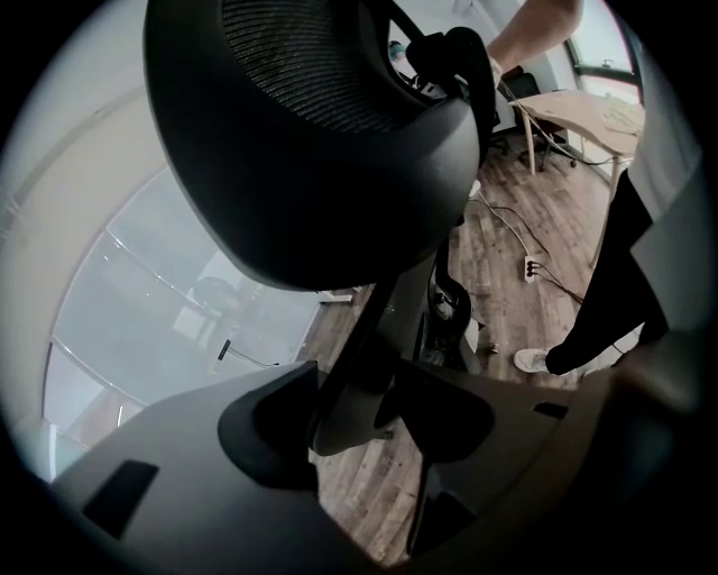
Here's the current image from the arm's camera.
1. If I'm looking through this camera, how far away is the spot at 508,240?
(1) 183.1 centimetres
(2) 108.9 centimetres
2
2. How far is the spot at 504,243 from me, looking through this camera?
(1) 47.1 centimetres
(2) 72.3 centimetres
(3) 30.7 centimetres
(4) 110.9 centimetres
4
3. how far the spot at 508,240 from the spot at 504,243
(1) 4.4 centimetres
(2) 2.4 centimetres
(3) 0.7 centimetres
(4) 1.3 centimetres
1
